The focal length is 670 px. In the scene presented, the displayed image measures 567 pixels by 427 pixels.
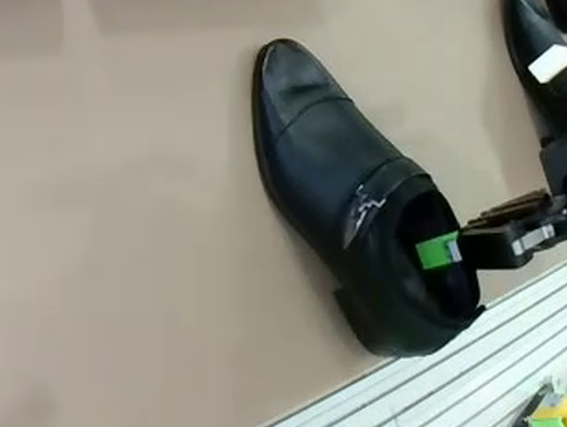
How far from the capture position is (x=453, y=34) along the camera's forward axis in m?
0.695

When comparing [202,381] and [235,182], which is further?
[235,182]

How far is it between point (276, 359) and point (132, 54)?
0.825ft

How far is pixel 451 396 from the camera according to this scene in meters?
0.790

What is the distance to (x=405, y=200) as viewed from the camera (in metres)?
0.481

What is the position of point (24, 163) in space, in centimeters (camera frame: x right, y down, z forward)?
(-17.0, -3.4, 41.9)

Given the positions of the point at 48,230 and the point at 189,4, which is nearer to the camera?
the point at 48,230

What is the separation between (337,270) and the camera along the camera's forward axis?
50.8cm

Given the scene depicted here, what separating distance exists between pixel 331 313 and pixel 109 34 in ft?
0.909

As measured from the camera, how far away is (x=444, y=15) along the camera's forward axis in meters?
0.692

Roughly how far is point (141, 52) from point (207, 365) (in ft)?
0.762

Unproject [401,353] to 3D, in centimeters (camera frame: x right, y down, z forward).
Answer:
(9.3, 11.1, 51.7)

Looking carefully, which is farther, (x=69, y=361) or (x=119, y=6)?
(x=119, y=6)

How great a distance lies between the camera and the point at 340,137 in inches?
19.91

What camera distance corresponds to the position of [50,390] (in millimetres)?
401

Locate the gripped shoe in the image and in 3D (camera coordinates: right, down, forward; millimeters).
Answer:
[346,206], at (45, -6, 487)

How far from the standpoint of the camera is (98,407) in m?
0.416

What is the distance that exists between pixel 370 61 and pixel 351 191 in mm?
180
